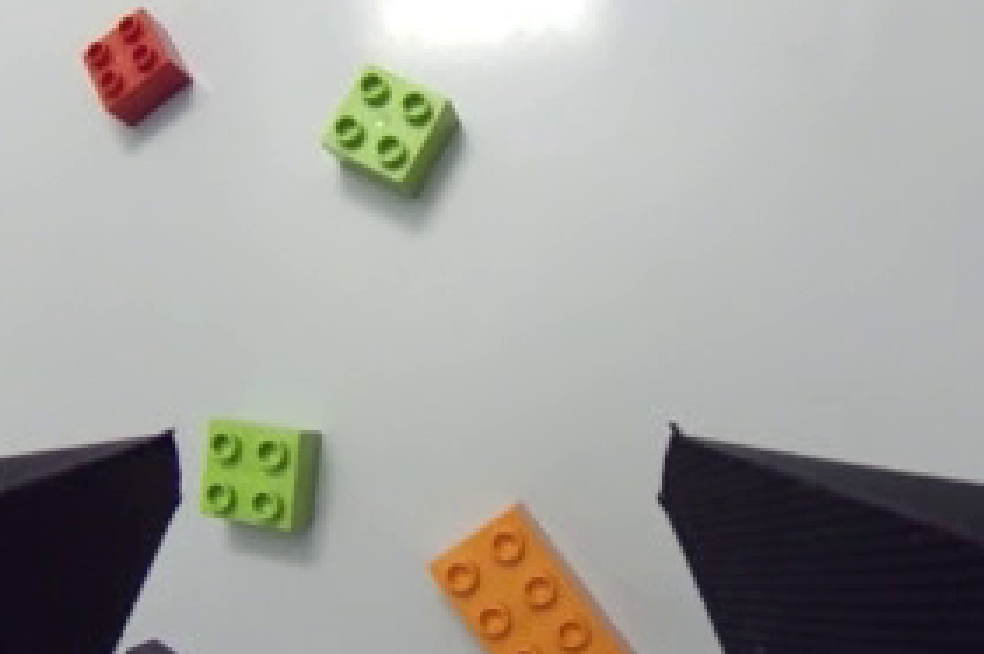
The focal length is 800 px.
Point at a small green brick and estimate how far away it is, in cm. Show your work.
Position in the image: (393, 127)
Endpoints: (345, 106), (439, 153)
Size in the image = √((439 - 345)² + (153 - 106)²) = 105 px
True size ≈ 3.4 cm
Distance = focal length · true size / size in the image = 800 · 3.4 / 105 = 25.9 cm
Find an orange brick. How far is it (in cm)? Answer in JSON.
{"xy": [548, 638], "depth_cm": 20.3}
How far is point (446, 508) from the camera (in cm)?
23.7
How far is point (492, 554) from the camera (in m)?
0.21
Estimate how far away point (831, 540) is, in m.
0.07
